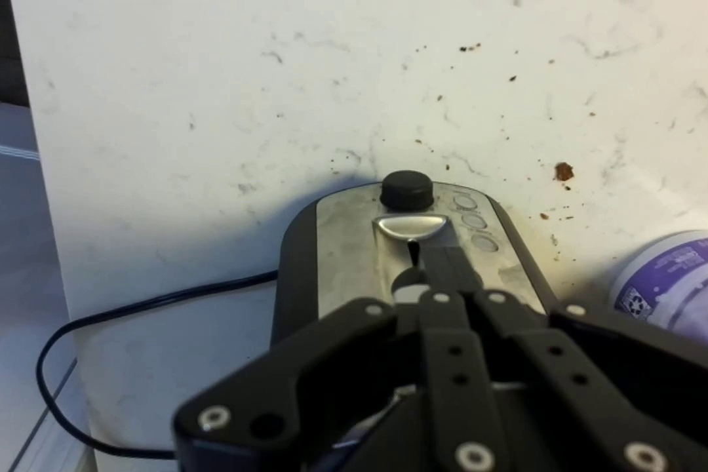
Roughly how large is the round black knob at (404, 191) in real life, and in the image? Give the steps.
Physical size ≈ 2.8 cm
Opposite edges: (381, 191), (432, 191)
Size in the image = 432 - 381 = 51 px
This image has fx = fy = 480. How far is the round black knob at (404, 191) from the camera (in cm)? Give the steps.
Distance from the camera = focal length * physical size / size in the image = 480 * 2.8 / 51 = 26.4 cm
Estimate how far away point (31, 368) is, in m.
0.56
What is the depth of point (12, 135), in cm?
101.0
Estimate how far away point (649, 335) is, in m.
0.11
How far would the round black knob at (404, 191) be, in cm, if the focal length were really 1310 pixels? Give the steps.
Distance from the camera = focal length * physical size / size in the image = 1310 * 2.8 / 51 = 71.9 cm
